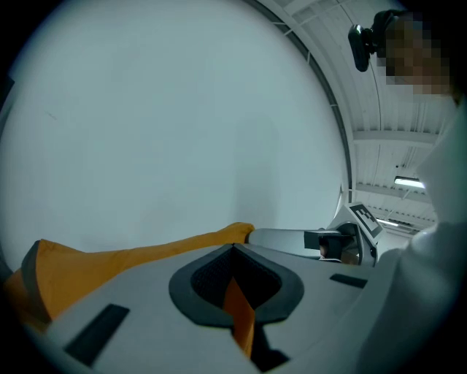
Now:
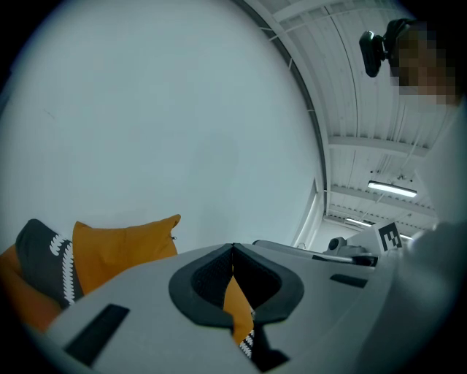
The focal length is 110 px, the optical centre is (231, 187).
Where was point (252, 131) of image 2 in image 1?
[290, 130]
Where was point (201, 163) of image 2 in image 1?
[245, 169]
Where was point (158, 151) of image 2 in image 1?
[194, 155]
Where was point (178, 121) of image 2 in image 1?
[215, 117]
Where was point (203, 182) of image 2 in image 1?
[247, 192]
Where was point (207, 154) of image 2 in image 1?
[251, 157]
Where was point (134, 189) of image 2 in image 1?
[164, 207]
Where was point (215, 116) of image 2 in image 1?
[255, 112]
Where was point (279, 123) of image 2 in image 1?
[311, 120]
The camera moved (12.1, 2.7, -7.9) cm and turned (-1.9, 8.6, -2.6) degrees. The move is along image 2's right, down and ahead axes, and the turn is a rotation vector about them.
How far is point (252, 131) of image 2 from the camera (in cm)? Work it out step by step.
Match in image 1: (290, 130)
Lens distortion: too large to triangulate
Depth by eye ≈ 60.7 cm
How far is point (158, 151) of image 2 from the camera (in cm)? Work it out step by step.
Match in image 1: (194, 155)
Lens distortion: too large to triangulate
Depth by eye ≈ 34.3 cm
